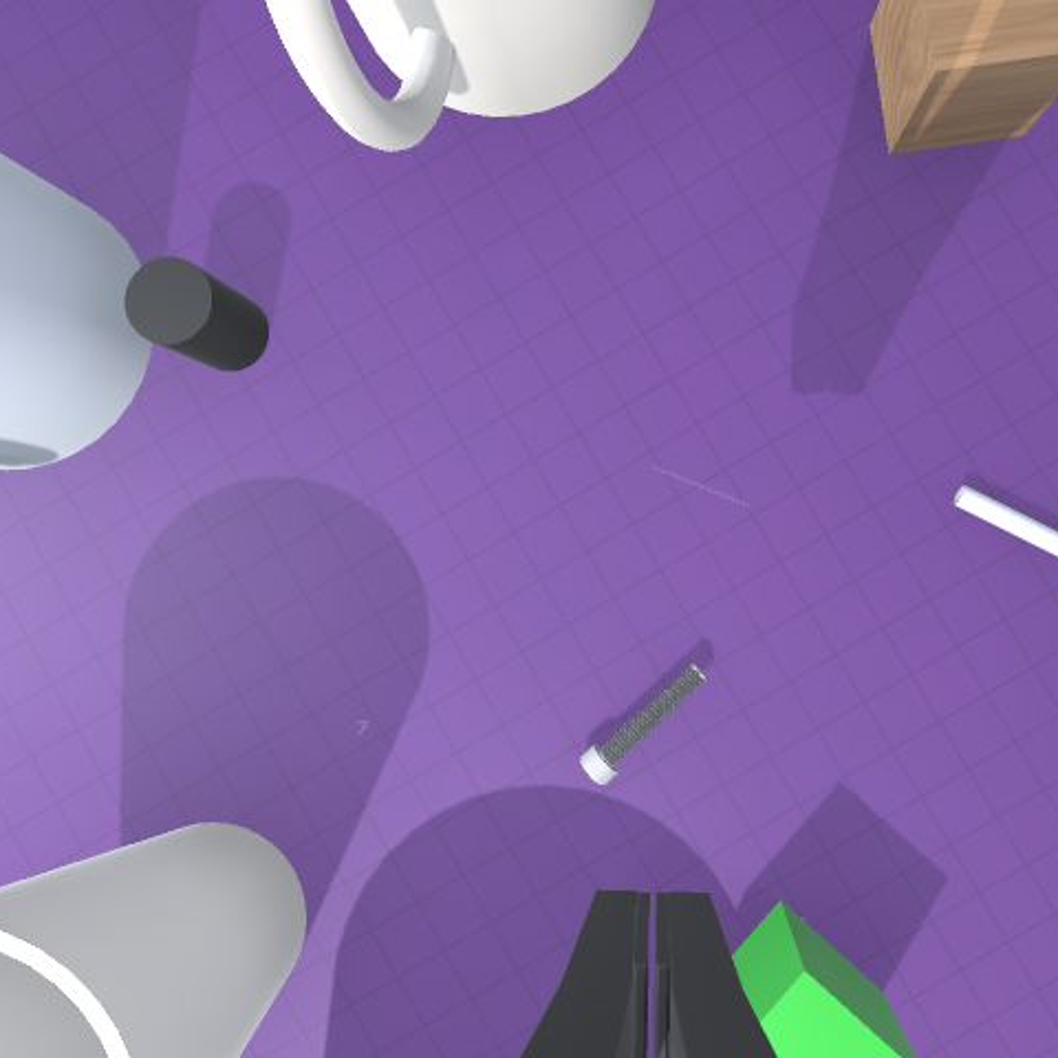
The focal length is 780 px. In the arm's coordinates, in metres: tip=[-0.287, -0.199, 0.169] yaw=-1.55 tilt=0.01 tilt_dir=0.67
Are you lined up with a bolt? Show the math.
Bolt: pixel (640, 726)
Where the gripper would land: (657, 762)
Error right in the image ~ -0.005 m
Error up in the image ~ 0.011 m
Image right, in the arm's axes = (cos(yaw), sin(yaw)) = (cos(-1.55), sin(-1.55)) = (0.021, -1.000)
Image up, in the arm's axes = (-sin(yaw), cos(yaw)) = (1.000, 0.021)
Move = error right * image right + error up * image up = -0.005 * (0.021, -1.000) + 0.011 * (1.000, 0.021) = (0.011, 0.005) m
New position = tip + move = (-0.287, -0.199) + (0.011, 0.005) = (-0.276, -0.194) m
Length of the move = sqrt(0.011**2 + 0.005**2) = 0.012 m
Lined up (within 0.02 m)? 0.012 < 0.02, so yes
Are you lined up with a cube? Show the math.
Cube: pixel (814, 995)
Where the gripper would land: (657, 762)
Error right in the image ~ 0.034 m
Error up in the image ~ -0.039 m
Image right, in the arm's axes = (cos(yaw), sin(yaw)) = (cos(-1.55), sin(-1.55)) = (0.021, -1.000)
Image up, in the arm's axes = (-sin(yaw), cos(yaw)) = (1.000, 0.021)
Move = error right * image right + error up * image up = 0.034 * (0.021, -1.000) + (-0.039) * (1.000, 0.021) = (-0.038, -0.035) m
New position = tip + move = (-0.287, -0.199) + (-0.038, -0.035) = (-0.325, -0.234) m
Length of the move = sqrt((-0.038)**2 + (-0.035)**2) = 0.052 m
Lined up (within 0.02 m)? 0.052 >= 0.02, so no
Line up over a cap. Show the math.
Cap: pixel (195, 314)
Where the gripper would land: (657, 762)
Error right in the image ~ -0.111 m
Error up in the image ~ 0.109 m
Image right, in the arm's axes = (cos(yaw), sin(yaw)) = (cos(-1.55), sin(-1.55)) = (0.021, -1.000)
Image up, in the arm's axes = (-sin(yaw), cos(yaw)) = (1.000, 0.021)
Move = error right * image right + error up * image up = -0.111 * (0.021, -1.000) + 0.109 * (1.000, 0.021) = (0.107, 0.113) m
New position = tip + move = (-0.287, -0.199) + (0.107, 0.113) = (-0.180, -0.086) m
Length of the move = sqrt(0.107**2 + 0.113**2) = 0.156 m
Lined up to begin with (within 0.02 m)? 0.156 >= 0.02, so no
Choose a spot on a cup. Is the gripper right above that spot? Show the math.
Cup: pixel (95, 929)
Where the gripper would land: (657, 762)
Error right in the image ~ -0.099 m
Error up in the image ~ -0.014 m
Image right, in the arm's axes = (cos(yaw), sin(yaw)) = (cos(-1.55), sin(-1.55)) = (0.021, -1.000)
Image up, in the arm's axes = (-sin(yaw), cos(yaw)) = (1.000, 0.021)
Move = error right * image right + error up * image up = -0.099 * (0.021, -1.000) + (-0.014) * (1.000, 0.021) = (-0.016, 0.099) m
New position = tip + move = (-0.287, -0.199) + (-0.016, 0.099) = (-0.303, -0.100) m
Length of the move = sqrt((-0.016)**2 + 0.099**2) = 0.100 m
Lined up (within 0.02 m)? 0.100 >= 0.02, so no
